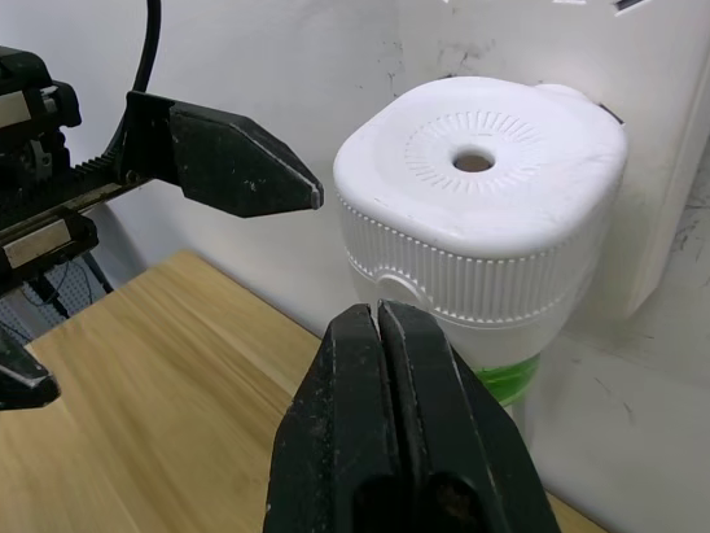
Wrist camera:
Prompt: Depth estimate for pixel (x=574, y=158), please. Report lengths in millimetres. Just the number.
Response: 105

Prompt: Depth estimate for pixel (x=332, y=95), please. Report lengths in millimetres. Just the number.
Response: 248

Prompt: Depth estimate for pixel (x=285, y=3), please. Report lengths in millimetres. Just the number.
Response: 235

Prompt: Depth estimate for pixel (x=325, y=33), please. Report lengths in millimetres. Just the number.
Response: 228

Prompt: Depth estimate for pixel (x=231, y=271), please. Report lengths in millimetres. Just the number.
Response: 528

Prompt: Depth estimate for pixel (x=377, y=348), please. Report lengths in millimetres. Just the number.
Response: 77

